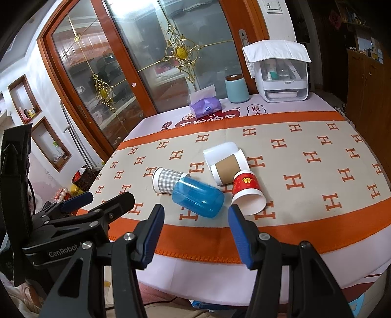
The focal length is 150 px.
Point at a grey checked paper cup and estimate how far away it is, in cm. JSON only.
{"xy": [168, 181], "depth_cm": 35.9}
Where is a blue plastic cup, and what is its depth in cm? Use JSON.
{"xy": [198, 197], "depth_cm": 30.3}
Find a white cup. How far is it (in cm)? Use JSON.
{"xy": [220, 152], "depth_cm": 37.9}
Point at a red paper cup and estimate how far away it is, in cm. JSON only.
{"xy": [246, 193], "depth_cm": 25.2}
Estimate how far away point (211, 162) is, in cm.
37.3
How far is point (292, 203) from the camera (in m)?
0.269
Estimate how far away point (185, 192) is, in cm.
31.4
